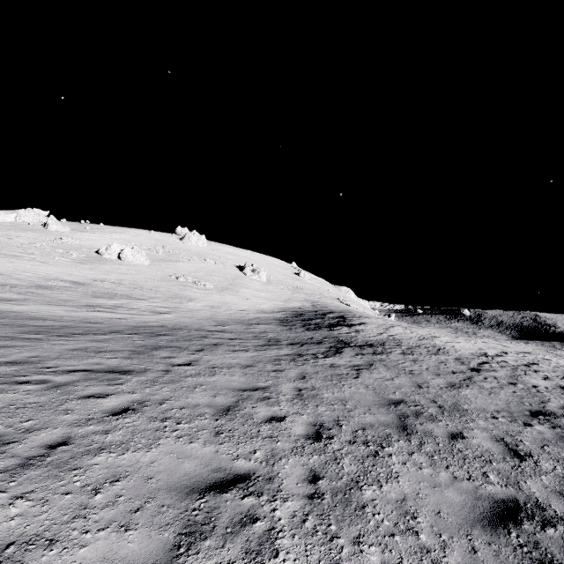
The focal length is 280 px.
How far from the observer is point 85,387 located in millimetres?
6855

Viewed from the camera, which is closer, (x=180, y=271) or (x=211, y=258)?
(x=180, y=271)

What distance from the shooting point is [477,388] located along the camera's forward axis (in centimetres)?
1031

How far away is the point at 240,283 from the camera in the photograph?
51.8m

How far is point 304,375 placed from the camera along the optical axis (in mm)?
10203

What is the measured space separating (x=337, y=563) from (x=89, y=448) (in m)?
4.00

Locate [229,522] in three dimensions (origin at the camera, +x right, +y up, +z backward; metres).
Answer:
(-0.64, -2.94, -3.45)

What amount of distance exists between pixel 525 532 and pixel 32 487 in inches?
255

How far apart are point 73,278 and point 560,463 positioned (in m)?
37.3

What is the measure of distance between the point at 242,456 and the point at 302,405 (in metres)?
2.89

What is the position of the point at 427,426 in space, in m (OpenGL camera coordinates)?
(3.50, -3.48, -6.77)

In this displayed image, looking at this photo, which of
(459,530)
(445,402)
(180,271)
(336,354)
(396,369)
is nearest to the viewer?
(459,530)

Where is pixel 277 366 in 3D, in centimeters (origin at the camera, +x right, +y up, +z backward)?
(-19, -332, -1113)

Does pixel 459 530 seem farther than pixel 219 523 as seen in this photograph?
Yes

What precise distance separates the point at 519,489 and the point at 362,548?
330 cm

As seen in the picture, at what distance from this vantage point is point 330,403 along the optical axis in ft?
25.5

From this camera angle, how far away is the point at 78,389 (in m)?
6.70

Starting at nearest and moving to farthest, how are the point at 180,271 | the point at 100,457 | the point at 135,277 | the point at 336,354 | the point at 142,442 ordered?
the point at 100,457
the point at 142,442
the point at 336,354
the point at 135,277
the point at 180,271

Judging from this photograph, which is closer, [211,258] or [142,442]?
[142,442]

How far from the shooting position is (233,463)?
4.60 metres

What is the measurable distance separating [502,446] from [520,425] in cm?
190

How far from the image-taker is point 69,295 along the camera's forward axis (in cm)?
2450

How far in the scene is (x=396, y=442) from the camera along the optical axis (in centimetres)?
587
